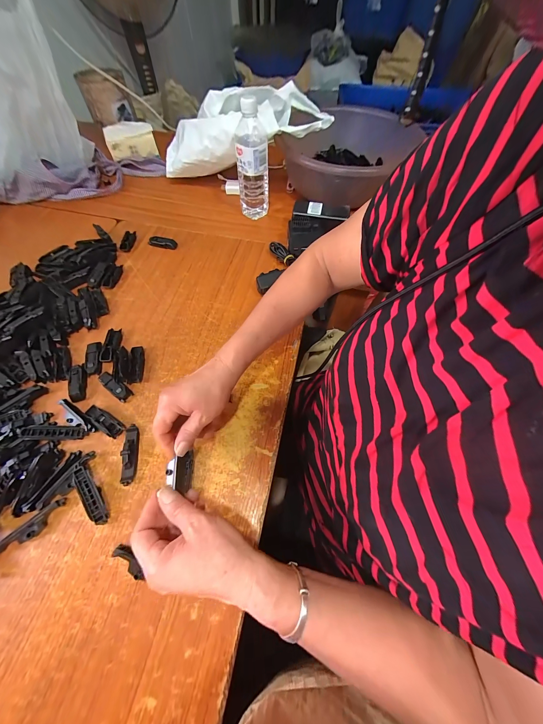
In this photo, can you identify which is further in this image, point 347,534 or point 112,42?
point 112,42

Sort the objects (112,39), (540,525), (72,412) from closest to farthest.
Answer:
(540,525) < (72,412) < (112,39)

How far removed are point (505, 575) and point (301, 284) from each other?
12.51 inches

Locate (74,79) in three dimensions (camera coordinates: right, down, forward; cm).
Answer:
(-54.2, -77.8, 67.9)

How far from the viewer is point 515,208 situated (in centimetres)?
15.0

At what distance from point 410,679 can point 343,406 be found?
21.0cm

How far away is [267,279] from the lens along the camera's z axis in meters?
0.476

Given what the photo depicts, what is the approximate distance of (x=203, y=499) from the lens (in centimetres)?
33.1

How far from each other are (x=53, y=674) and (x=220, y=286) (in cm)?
55.5

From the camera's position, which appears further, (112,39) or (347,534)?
(112,39)

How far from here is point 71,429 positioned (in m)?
0.362

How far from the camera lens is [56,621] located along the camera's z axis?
0.892 feet

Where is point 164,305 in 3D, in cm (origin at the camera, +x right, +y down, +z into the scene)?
(-21.1, -11.2, 48.6)

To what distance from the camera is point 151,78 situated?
42.56 inches

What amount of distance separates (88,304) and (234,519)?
1.477 ft

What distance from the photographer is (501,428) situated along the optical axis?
6.00 inches

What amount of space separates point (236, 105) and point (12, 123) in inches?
19.73

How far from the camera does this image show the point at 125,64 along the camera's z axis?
1.051 m

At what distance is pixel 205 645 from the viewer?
0.866ft

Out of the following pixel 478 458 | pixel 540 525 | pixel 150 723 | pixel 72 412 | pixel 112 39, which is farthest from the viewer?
pixel 112 39

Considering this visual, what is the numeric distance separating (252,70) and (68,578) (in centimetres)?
231.3

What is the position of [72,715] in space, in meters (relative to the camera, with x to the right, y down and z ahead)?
(-0.192, 0.342, 0.239)

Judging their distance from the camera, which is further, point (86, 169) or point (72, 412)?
point (86, 169)
